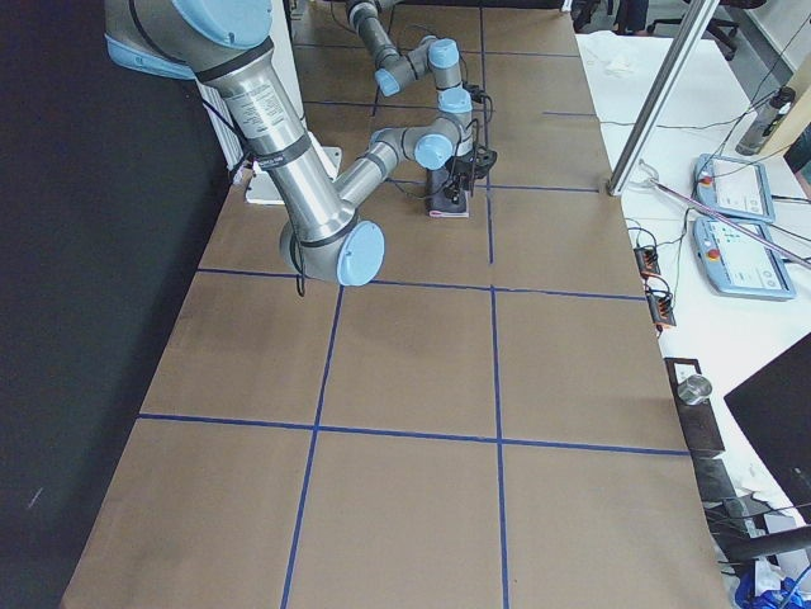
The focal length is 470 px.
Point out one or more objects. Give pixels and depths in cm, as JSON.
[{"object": "dark water bottle", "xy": [782, 99], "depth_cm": 157.0}, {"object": "metal cup", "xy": [693, 390], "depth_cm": 107.8}, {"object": "black monitor", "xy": [773, 406], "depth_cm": 87.9}, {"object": "aluminium frame post", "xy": [696, 19], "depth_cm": 101.5}]
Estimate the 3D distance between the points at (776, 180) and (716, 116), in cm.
39.4
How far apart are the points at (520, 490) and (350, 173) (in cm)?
75.8
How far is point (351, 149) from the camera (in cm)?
155.6
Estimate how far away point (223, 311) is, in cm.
119.2
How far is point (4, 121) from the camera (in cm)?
71.7
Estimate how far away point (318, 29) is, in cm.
203.3
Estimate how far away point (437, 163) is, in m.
1.05
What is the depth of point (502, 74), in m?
1.83
